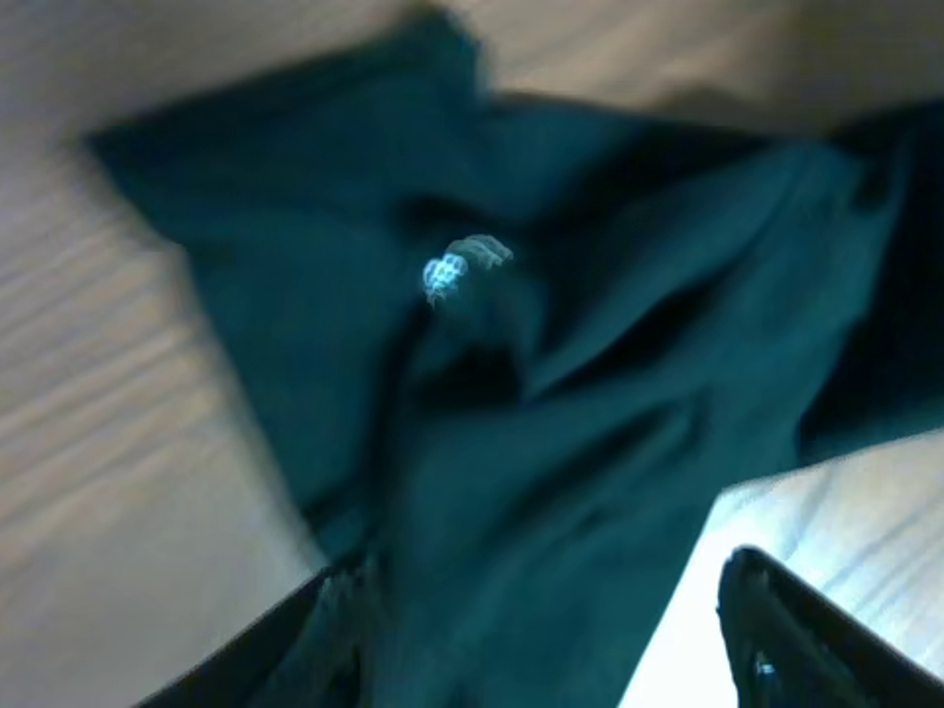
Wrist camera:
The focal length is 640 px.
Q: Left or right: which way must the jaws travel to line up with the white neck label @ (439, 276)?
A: Left
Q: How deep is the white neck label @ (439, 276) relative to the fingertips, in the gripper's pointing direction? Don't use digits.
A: Seventeen centimetres
